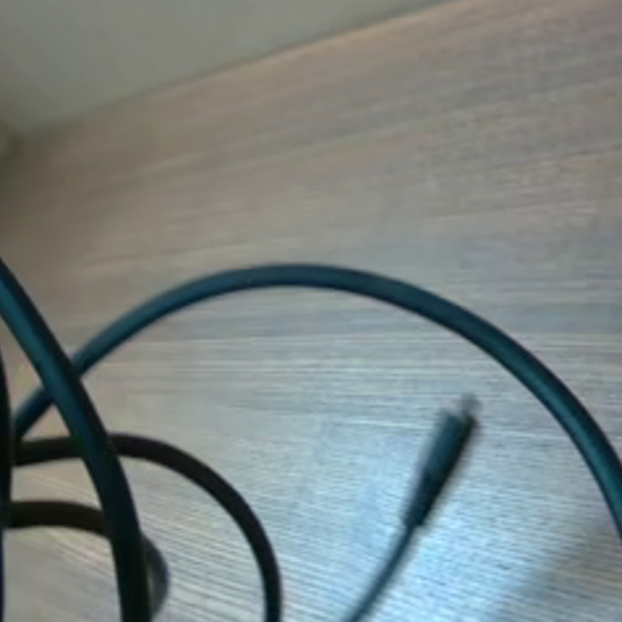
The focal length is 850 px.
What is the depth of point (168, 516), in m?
0.411
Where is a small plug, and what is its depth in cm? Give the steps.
Pixel: (456, 424)
Opposite edges: (409, 529), (469, 398)
Apparent size = √((469 - 409)² + (529 - 398)²) = 144 px
Actual size ≈ 5.6 cm
Depth = focal length × actual size / apparent size = 850 × 5.6 / 144 = 33.1 cm
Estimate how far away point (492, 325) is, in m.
0.347
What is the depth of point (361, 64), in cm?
53.2
